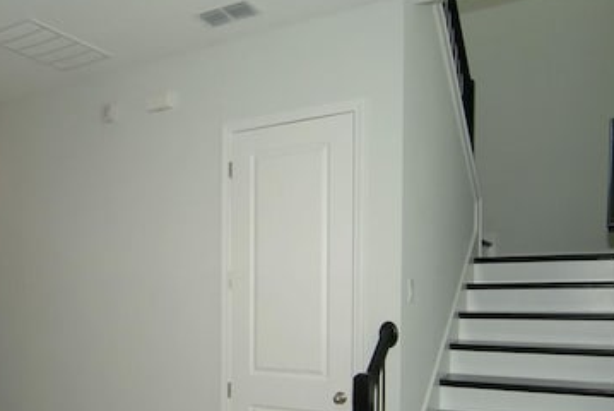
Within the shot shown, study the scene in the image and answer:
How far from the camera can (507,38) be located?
5.83 meters

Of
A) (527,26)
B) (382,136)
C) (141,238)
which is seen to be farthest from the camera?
(527,26)

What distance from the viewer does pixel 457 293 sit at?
13.4 ft

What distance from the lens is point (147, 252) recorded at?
3.67 meters

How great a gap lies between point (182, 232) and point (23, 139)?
1.63 metres

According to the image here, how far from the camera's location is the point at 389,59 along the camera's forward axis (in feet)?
10.2

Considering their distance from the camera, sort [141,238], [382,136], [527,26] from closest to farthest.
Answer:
[382,136] → [141,238] → [527,26]

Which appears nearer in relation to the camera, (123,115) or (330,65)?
(330,65)

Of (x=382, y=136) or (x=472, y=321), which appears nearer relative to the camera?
(x=382, y=136)

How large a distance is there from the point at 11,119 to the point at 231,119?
1983 mm

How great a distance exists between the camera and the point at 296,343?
318cm

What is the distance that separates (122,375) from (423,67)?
2512mm

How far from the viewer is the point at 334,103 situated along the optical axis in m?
3.20

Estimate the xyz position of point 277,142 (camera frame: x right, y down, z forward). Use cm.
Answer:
(-16, -33, 334)

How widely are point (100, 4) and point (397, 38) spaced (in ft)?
4.81

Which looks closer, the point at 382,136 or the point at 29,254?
the point at 382,136

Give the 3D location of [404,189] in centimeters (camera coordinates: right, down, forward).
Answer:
(46, -7, 304)

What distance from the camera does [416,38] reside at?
331 cm

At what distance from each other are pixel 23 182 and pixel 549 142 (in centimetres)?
440

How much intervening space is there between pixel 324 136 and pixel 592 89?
10.9ft

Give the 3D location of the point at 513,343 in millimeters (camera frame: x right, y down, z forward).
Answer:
(1236, 839, 3828)

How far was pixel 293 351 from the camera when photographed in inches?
125

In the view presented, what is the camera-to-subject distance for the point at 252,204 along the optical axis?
336 centimetres
